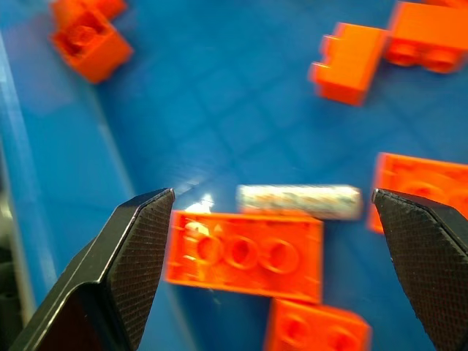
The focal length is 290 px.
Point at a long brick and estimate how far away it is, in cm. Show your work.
Location: (244, 254)
Edge pixels: (241, 291), (252, 213)
Size in the image = √((252 − 241)² + (291 − 213)²) = 79 px
True size ≈ 3.1 cm
Depth = focal length × true size / size in the image = 290 × 3.1 / 79 = 11.4 cm
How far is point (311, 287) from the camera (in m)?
0.109
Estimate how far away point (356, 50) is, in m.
0.135
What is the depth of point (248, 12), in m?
0.179
